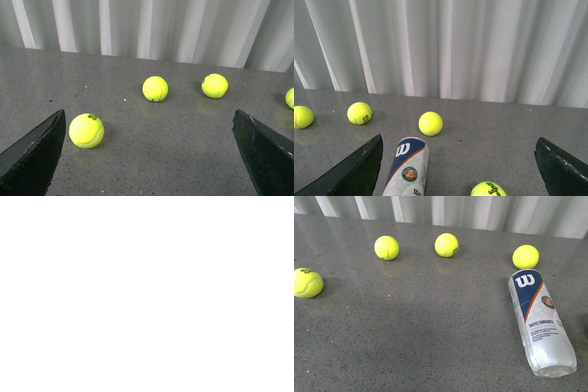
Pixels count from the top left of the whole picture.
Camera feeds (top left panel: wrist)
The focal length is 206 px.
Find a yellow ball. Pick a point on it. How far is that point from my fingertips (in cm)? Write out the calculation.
Where the fingertips would meet: at (147, 118), depth ≈ 10.2 cm
Yellow ball: at (87, 130), depth ≈ 37.3 cm
Ahead = object depth - fingertip depth = 37.3 - 10.2 = 27.1 cm
Right of the fingertips ≈ -8.5 cm
Down from the fingertips ≈ 7.8 cm
Total distance = sqrt(ahead^2 + right^2 + down^2) = sqrt(27.1^2 + (-8.5)^2 + 7.8^2) = 29.5 cm
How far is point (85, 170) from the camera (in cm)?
36.6
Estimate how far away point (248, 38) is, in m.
0.667
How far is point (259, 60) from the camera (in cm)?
73.2
